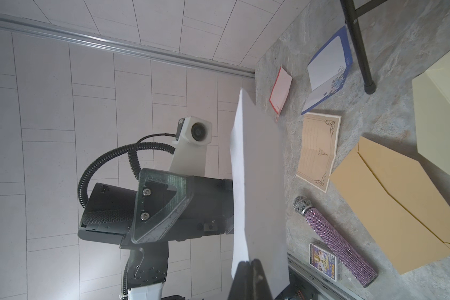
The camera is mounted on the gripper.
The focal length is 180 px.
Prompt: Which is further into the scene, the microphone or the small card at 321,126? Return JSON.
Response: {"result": "small card"}

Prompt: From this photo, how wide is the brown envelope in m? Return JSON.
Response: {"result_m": 0.142}

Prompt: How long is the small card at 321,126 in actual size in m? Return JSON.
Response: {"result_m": 0.187}

